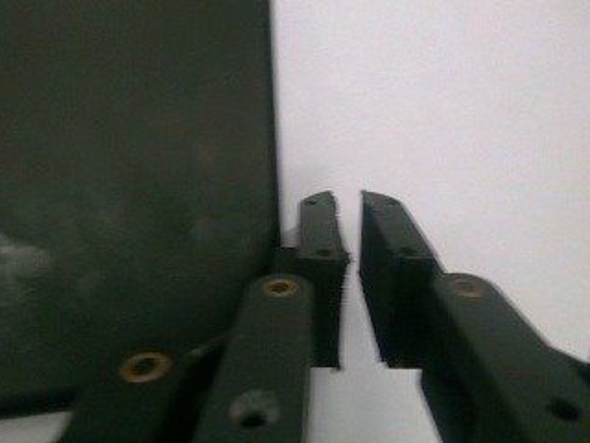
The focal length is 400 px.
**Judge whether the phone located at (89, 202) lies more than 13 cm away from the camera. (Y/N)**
N

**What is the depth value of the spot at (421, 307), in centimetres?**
The depth is 7.6 cm.

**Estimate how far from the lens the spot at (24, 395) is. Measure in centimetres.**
The spot at (24, 395) sits about 8.2 cm away.

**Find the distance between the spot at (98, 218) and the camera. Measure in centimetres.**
Close to 9.1 cm.

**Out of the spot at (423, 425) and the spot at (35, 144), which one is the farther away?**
the spot at (423, 425)

